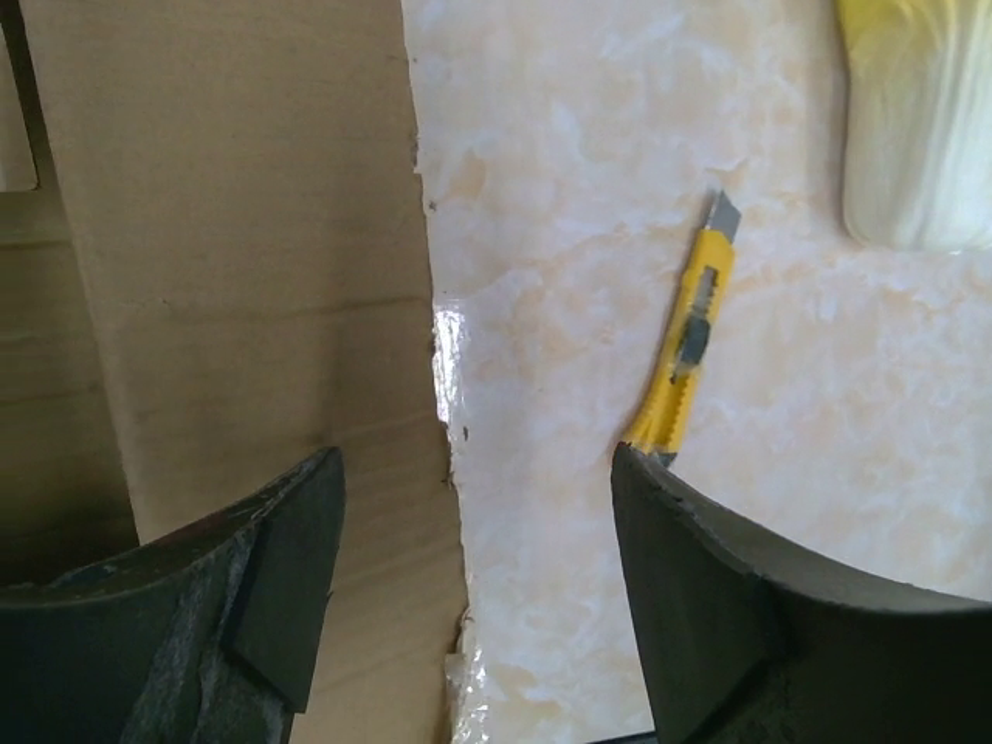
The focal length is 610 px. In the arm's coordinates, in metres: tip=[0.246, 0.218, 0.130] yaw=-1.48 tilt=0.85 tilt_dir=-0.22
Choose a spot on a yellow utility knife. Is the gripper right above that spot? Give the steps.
Yellow utility knife: at (687, 349)
Where the gripper would land: (391, 404)
Offset right in the picture ≈ 0.144 m
Offset up in the picture ≈ 0.024 m
Picture right, in the arm's axes = (cos(yaw), sin(yaw)) = (cos(-1.48), sin(-1.48)) = (0.091, -0.996)
Picture up, in the arm's axes = (-sin(yaw), cos(yaw)) = (0.996, 0.091)
Move = offset right · picture right + offset up · picture up = 0.144 · (0.091, -0.996) + 0.024 · (0.996, 0.091) = (0.037, -0.141) m
Target = tip + move = (0.246, 0.218) + (0.037, -0.141) = (0.283, 0.077) m
Length of the move = √(0.037² + (-0.141)²) = 0.146 m
Lined up (within 0.02 m)? 0.146 ≥ 0.02, so no
